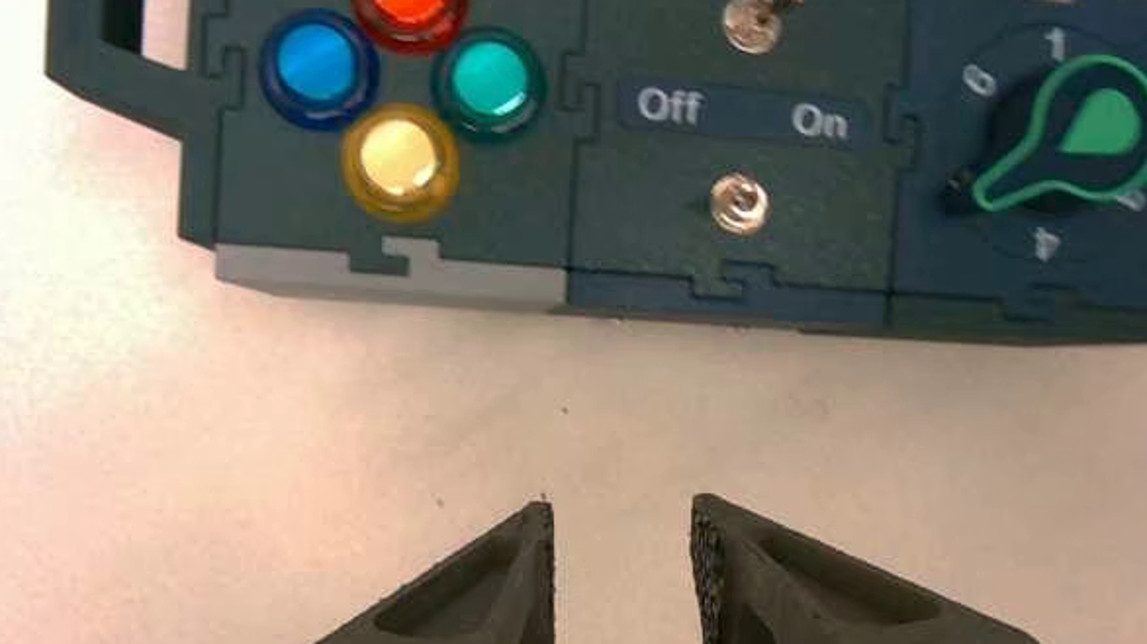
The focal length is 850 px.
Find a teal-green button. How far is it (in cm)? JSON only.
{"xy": [488, 81], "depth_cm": 23.4}
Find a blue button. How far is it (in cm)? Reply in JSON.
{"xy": [321, 65], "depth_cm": 23.0}
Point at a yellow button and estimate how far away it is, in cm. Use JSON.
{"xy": [400, 161], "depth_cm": 23.4}
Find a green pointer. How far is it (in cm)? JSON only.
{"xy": [1071, 134], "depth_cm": 24.2}
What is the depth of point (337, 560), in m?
0.33
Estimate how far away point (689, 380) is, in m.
0.34
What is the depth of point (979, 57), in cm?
26.0
